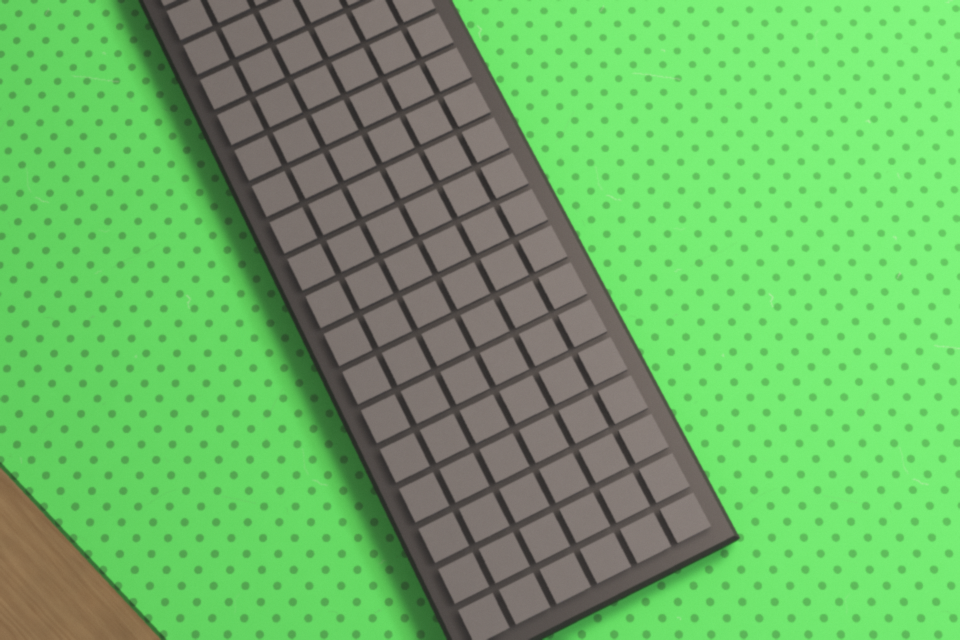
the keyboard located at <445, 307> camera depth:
0.749 m.
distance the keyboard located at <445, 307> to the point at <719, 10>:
0.196 m.
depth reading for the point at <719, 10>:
0.802 m.
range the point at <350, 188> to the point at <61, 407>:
0.160 m.
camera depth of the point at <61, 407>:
0.758 m.
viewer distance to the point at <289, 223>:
0.760 m.
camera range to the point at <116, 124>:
0.791 m.
